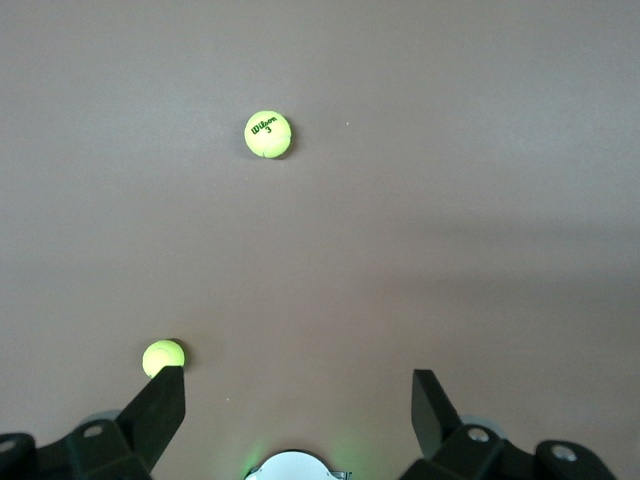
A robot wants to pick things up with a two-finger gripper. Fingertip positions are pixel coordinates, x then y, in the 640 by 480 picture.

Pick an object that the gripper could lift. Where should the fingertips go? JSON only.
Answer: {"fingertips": [[257, 161], [281, 108]]}

